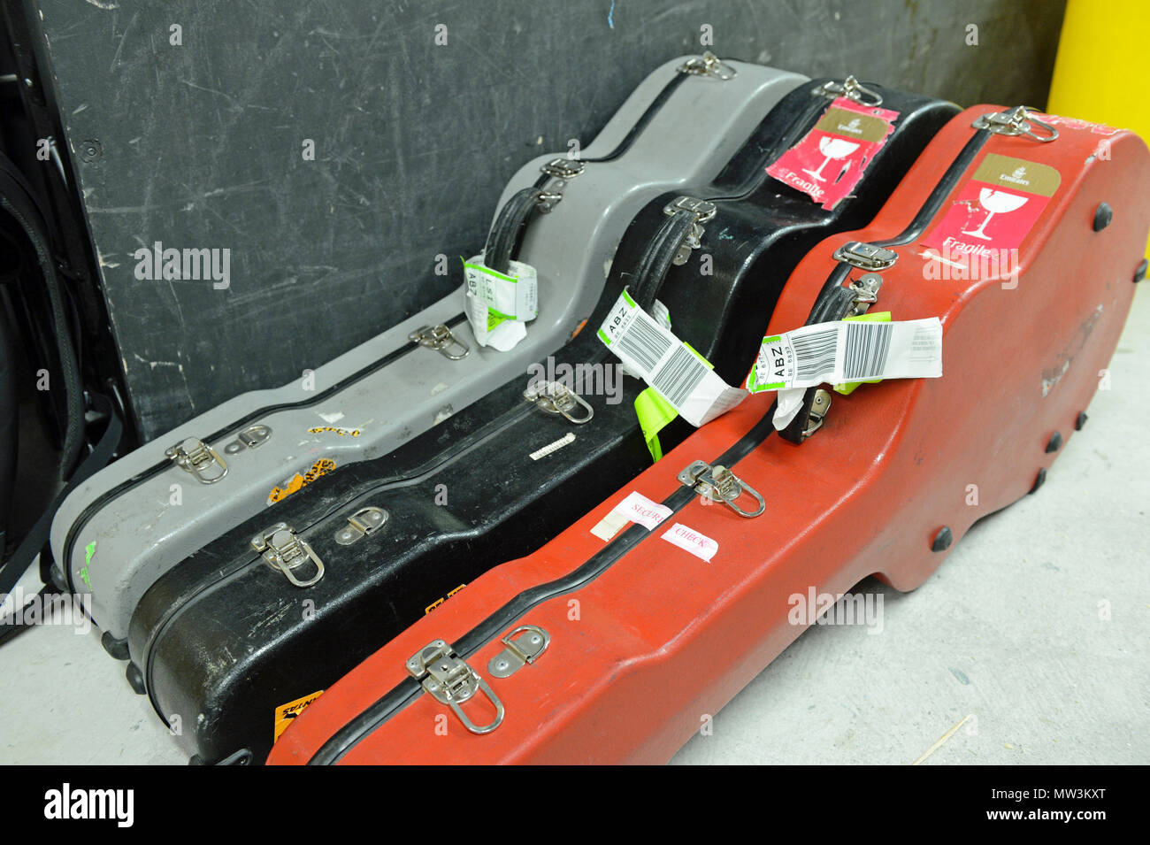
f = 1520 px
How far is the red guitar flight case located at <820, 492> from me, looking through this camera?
approximately 1.27 meters
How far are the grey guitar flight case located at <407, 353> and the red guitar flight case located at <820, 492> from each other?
approximately 0.45 meters
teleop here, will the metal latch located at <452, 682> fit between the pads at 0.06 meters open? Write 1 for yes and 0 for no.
1
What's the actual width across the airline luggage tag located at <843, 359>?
approximately 0.05 meters
